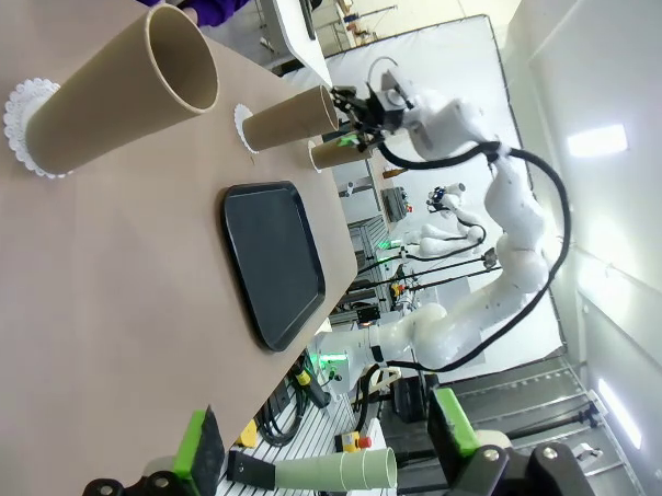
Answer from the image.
Compute the depth of the spot at (x=36, y=423) in camera coordinates.
=> about 201 mm
Looking at this photo, what's the depth of the spot at (x=94, y=447)?
=> about 244 mm
What is the depth value of the spot at (x=178, y=285)?
=> about 416 mm
i need the depth for the spot at (x=58, y=29)
=> about 277 mm
Any idea how far the spot at (x=83, y=419) is from the spot at (x=36, y=423)?
=> about 46 mm
Work out how far the spot at (x=201, y=261) is from the camera's viewpoint.
=> about 473 mm
The spot at (x=58, y=29) is how far from the spot at (x=438, y=77)?
=> about 3389 mm
